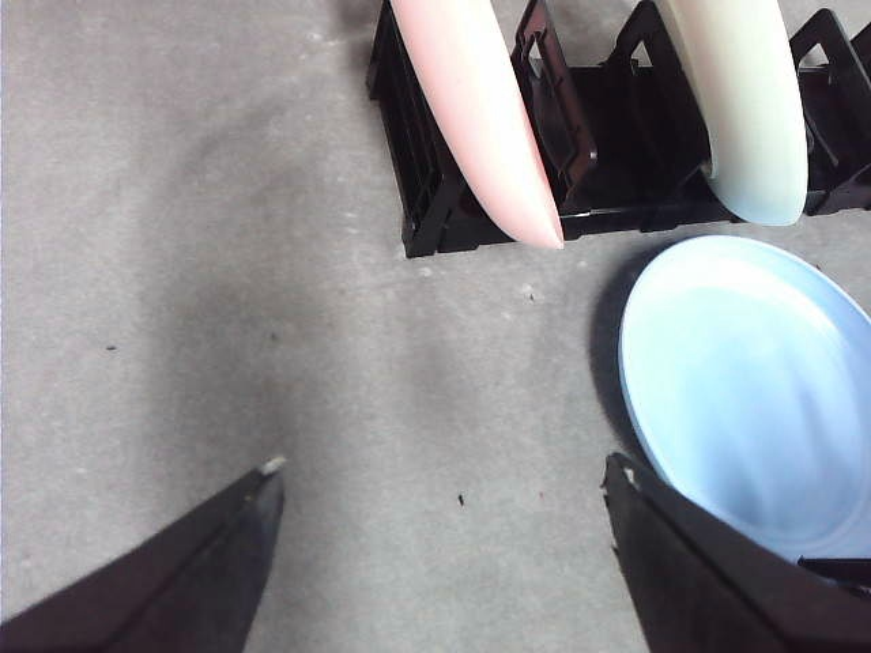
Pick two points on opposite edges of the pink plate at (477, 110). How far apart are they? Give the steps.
Actual size ~ 3.5 cm
Opposite edges: (442, 135), (524, 107)
Apparent size = sqrt((524 - 442)**2 + (135 - 107)**2) = 87 px
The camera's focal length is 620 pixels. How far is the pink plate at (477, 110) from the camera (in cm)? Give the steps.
Distance = focal length * actual size / apparent size = 620 * 3.5 / 87 = 24.9 cm
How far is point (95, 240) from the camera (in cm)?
30.8
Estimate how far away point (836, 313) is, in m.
0.40
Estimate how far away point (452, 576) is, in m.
0.30
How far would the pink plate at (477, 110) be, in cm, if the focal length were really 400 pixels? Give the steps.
Distance = focal length * actual size / apparent size = 400 * 3.5 / 87 = 16.1 cm
